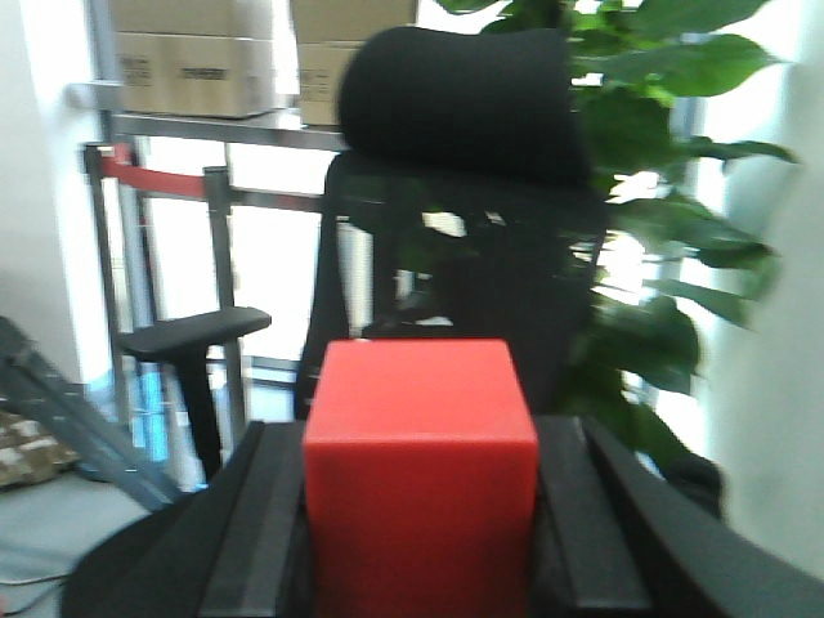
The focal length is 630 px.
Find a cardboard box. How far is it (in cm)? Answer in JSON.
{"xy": [173, 22], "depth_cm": 145.5}
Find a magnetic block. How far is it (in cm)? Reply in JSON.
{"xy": [421, 443], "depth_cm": 8.1}
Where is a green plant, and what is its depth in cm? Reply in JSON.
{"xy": [627, 115], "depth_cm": 91.9}
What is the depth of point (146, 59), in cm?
149.0
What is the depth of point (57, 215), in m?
1.74
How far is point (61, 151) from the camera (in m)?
1.68
